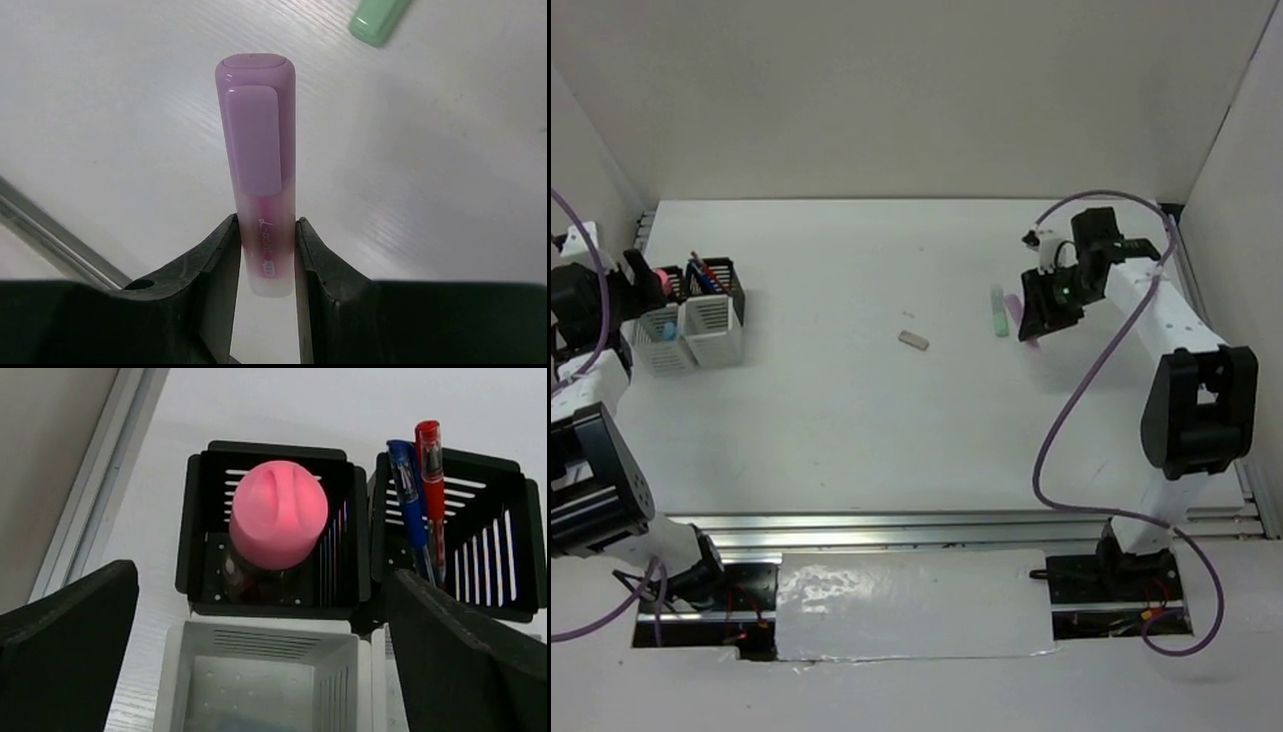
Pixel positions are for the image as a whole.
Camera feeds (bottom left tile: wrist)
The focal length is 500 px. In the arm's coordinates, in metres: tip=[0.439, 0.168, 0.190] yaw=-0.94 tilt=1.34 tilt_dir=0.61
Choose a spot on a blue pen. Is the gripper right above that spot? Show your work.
Blue pen: at (408, 499)
Going straight down, the gripper lands at: (246, 634)
Gap right in the picture ≈ 0.082 m
Gap up in the picture ≈ 0.075 m
Picture right, in the arm's axes = (cos(yaw), sin(yaw)) = (cos(-0.94), sin(-0.94)) = (0.590, -0.808)
Picture up, in the arm's axes = (-sin(yaw), cos(yaw)) = (0.808, 0.590)
Move = gap right × picture right + gap up × picture up = 0.082 × (0.590, -0.808) + 0.075 × (0.808, 0.590) = (0.109, -0.022) m
Goal = tip + move = (0.439, 0.168) + (0.109, -0.022) = (0.548, 0.146) m
Length of the move = √(0.109² + (-0.022)²) = 0.111 m
Lined up (within 0.02 m)? 0.111 ≥ 0.02, so no
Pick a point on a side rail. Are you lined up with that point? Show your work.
Side rail: at (127, 429)
Going straight down, the gripper lands at: (246, 634)
Gap right in the picture ≈ -0.091 m
Gap up in the picture ≈ 0.182 m
Picture right, in the arm's axes = (cos(yaw), sin(yaw)) = (cos(-0.94), sin(-0.94)) = (0.590, -0.808)
Picture up, in the arm's axes = (-sin(yaw), cos(yaw)) = (0.808, 0.590)
Move = gap right × picture right + gap up × picture up = -0.091 × (0.590, -0.808) + 0.182 × (0.808, 0.590) = (0.093, 0.181) m
Goal = tip + move = (0.439, 0.168) + (0.093, 0.181) = (0.532, 0.349) m
Length of the move = √(0.093² + 0.181²) = 0.203 m
Lined up (within 0.02 m)? 0.203 ≥ 0.02, so no
